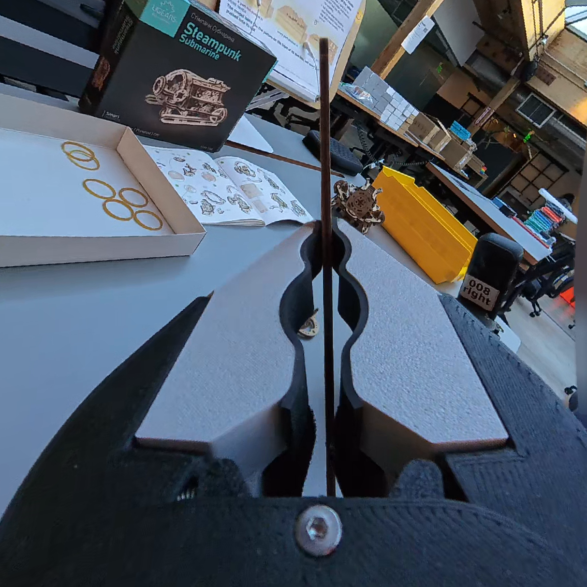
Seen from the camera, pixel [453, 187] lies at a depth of 188 centimetres.
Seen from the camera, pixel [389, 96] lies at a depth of 330 centimetres.
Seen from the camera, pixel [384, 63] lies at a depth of 459 centimetres.
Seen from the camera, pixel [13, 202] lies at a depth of 32 centimetres.
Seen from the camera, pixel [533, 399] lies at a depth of 7 centimetres.
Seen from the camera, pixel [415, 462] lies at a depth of 6 centimetres.
